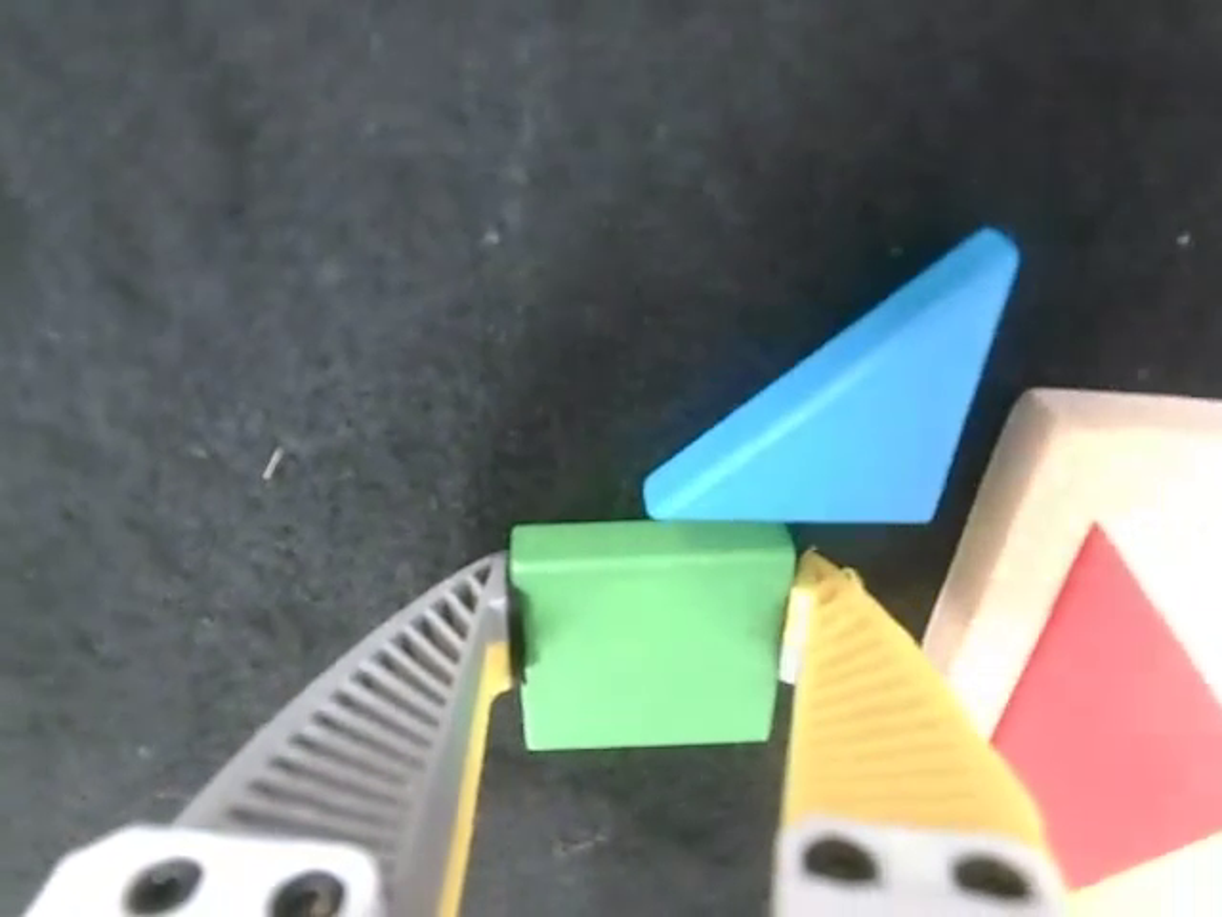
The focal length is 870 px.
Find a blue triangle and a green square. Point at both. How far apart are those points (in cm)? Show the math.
Blue triangle: at (850, 440), depth ~ 10.4 cm
Green square: at (652, 619), depth ~ 11.6 cm
Gap across the image ~ 3.3 cm
Depth gap = 11.6 - 10.4 = 1.2 cm
Straight-line distance = sqrt(gap across the image**2 + depth gap**2) = sqrt(3.3**2 + 1.2**2) = 3.5 cm
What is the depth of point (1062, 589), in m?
0.12
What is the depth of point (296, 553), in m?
0.12
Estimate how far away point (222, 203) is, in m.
0.09
